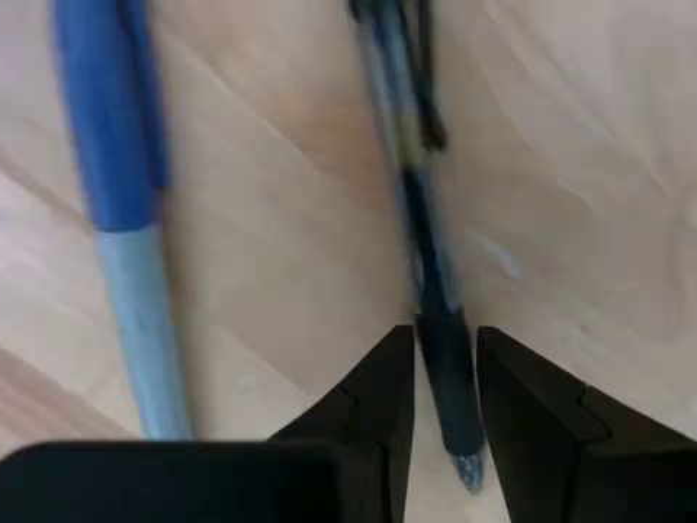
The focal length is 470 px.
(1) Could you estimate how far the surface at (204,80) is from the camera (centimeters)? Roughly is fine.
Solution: 10 centimeters
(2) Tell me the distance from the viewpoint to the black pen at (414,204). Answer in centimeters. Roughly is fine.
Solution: 10 centimeters
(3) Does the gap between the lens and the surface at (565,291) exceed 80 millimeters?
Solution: Yes
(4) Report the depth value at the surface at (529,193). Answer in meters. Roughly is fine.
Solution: 0.10 meters
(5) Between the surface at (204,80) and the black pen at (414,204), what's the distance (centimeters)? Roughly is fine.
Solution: 5 centimeters
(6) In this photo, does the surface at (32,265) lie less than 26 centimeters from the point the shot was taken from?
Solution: Yes
